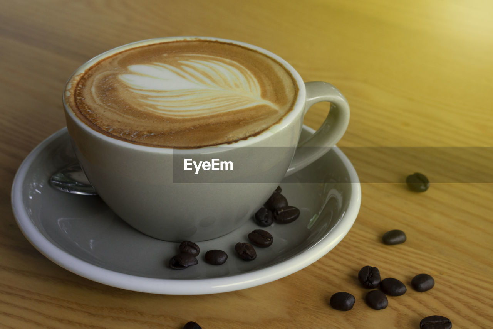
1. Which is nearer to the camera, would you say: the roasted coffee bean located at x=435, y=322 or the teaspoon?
the roasted coffee bean
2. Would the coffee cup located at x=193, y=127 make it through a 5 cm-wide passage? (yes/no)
no
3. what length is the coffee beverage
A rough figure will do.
10 cm
